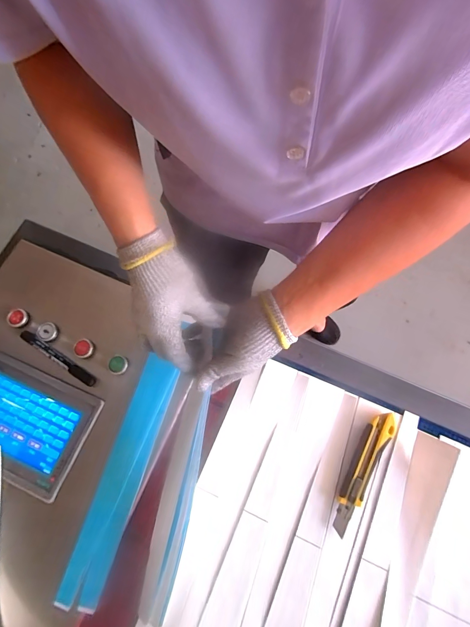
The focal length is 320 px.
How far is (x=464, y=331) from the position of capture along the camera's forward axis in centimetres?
126.0

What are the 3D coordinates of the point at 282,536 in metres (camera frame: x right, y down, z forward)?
(0.064, 0.301, 0.425)

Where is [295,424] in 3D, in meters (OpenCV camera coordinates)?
(0.088, 0.161, 0.457)

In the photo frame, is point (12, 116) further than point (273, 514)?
Yes

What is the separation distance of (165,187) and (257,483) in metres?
0.42

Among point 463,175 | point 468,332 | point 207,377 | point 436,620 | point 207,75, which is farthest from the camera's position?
point 468,332

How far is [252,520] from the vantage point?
0.43 m

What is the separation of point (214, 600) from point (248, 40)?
559 mm

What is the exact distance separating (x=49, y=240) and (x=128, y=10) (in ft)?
1.65

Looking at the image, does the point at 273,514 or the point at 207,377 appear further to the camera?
the point at 273,514

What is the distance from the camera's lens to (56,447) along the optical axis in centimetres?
45.6

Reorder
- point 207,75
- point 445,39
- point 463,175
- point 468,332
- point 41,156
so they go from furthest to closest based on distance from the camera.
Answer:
point 41,156
point 468,332
point 463,175
point 207,75
point 445,39

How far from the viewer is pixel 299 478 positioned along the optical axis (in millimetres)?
444

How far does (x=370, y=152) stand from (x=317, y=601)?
520 millimetres

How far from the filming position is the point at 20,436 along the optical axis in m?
0.46

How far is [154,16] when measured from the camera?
0.15 m

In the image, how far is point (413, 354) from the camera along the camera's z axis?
1.20 meters

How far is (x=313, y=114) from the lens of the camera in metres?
0.19

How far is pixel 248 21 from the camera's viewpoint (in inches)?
5.90

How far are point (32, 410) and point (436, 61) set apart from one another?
0.57 m

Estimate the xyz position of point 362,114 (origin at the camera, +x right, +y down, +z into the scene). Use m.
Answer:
(0.074, -0.115, 0.182)

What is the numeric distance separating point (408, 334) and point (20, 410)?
125.5 centimetres

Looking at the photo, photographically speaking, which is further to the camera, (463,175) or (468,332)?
(468,332)
